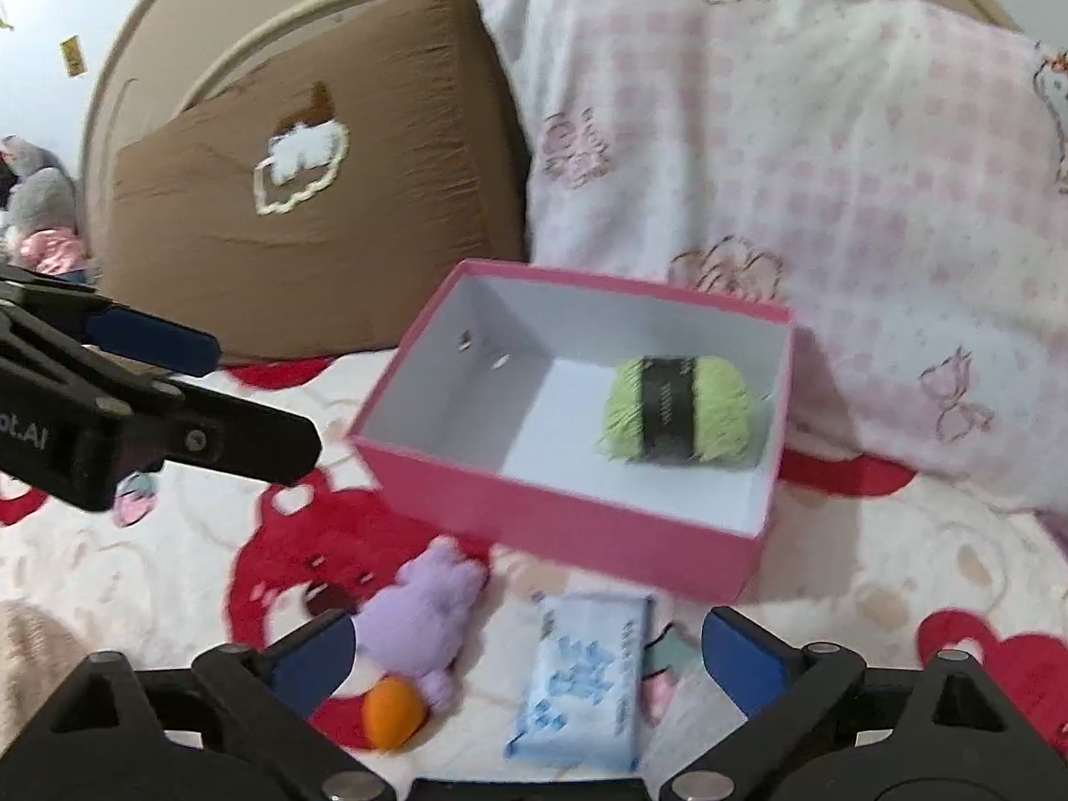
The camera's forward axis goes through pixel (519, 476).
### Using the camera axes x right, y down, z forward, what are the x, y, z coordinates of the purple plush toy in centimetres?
-8.1, 9.5, 39.7

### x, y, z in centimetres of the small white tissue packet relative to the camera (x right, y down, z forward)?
3.1, 14.2, 36.0

